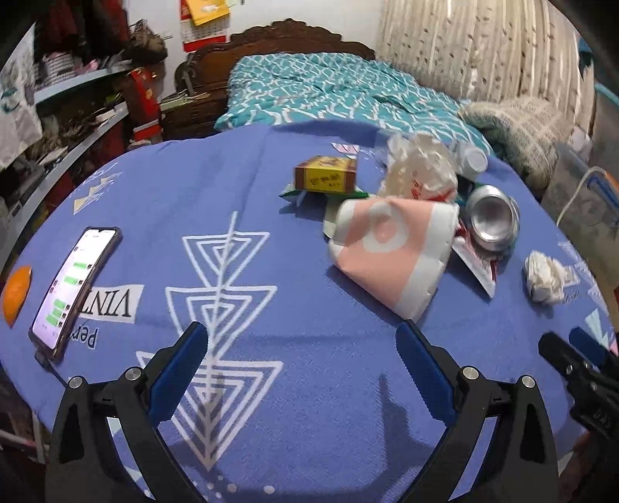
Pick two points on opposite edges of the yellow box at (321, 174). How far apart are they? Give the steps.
Actual size ≈ 5.7 cm
Opposite edges: (293, 174), (356, 176)
Size in pixels = √((356 − 293)² + (176 − 174)²) = 63 px
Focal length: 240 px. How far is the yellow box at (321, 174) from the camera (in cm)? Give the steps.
Distance from the camera = focal length × actual size ÷ size in pixels = 240 × 5.7 ÷ 63 = 21.7 cm
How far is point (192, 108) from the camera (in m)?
1.27
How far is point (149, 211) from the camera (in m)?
0.24
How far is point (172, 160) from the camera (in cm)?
35.7
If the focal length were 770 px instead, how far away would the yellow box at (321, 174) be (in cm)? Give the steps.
Distance from the camera = focal length × actual size ÷ size in pixels = 770 × 5.7 ÷ 63 = 69.7 cm
